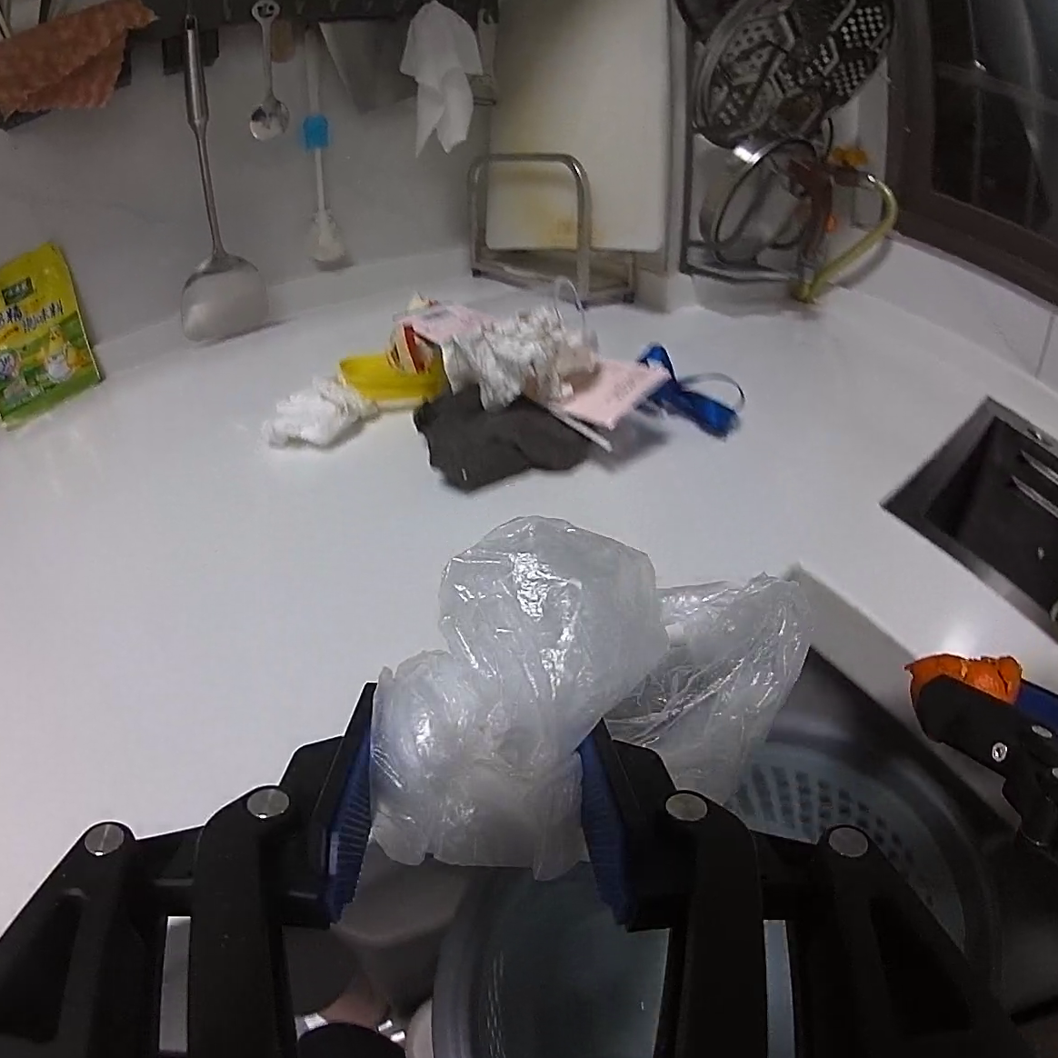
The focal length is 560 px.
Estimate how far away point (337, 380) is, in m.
0.338
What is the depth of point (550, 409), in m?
0.281
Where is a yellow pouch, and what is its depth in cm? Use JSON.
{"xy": [33, 343], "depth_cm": 41.0}
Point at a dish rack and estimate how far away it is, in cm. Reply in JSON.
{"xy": [778, 134], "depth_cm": 37.4}
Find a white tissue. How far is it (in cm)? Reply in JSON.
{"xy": [314, 420], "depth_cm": 31.5}
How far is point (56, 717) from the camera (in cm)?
17.3
